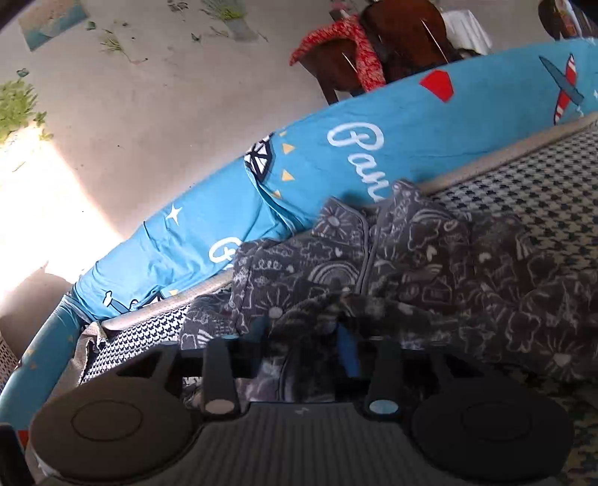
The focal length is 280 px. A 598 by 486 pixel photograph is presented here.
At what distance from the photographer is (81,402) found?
4.5 cm

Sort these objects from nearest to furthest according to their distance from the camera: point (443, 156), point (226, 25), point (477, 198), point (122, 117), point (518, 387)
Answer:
point (518, 387) → point (477, 198) → point (443, 156) → point (122, 117) → point (226, 25)

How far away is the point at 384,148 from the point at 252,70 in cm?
113.4

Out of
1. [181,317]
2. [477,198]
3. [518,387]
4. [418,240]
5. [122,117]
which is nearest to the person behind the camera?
[518,387]

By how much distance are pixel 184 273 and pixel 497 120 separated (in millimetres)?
640

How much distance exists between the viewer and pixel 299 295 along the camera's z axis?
308 mm

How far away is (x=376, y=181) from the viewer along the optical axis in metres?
0.41

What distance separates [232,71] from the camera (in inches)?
42.36

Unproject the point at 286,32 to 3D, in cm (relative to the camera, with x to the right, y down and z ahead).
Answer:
(-9.0, -134.9, 125.5)

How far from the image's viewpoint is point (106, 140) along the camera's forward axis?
0.77 m

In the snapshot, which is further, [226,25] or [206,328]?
[226,25]

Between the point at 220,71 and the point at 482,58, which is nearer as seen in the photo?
the point at 482,58

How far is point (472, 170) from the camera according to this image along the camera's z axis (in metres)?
0.35

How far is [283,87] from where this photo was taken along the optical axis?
4.108 feet

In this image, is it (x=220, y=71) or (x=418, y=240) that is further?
(x=220, y=71)

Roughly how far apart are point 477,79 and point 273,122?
1.07m

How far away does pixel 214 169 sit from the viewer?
107.9 cm

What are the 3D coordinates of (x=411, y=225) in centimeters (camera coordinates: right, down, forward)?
(11.9, -3.7, 28.6)

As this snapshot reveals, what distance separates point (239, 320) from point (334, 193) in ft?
0.79

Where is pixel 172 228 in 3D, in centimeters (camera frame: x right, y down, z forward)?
(-25.0, -6.0, 49.8)

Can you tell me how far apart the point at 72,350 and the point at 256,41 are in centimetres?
157.8

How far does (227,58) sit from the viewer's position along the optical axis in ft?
3.45

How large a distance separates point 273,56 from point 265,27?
0.22 meters
